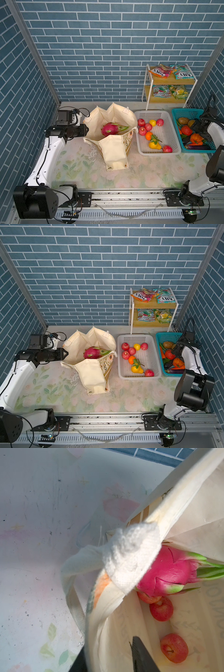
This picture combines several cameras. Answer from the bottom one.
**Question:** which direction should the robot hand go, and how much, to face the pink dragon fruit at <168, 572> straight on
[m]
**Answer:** right 0.072 m and up 0.005 m

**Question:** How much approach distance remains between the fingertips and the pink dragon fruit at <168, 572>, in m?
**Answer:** about 0.087 m

